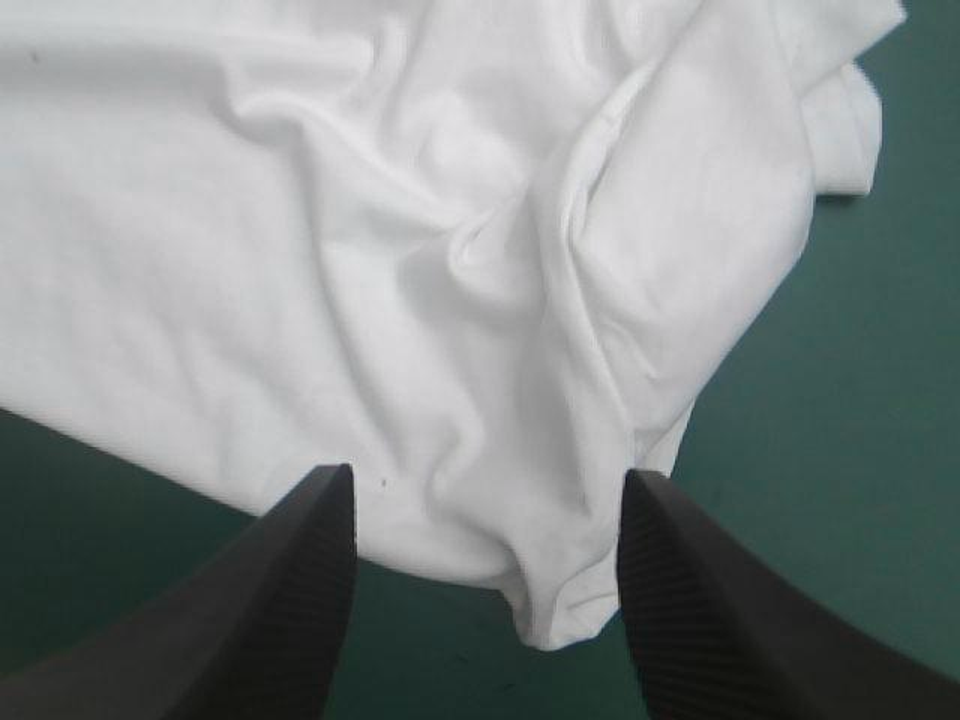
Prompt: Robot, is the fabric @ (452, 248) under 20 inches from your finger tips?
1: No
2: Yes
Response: 2

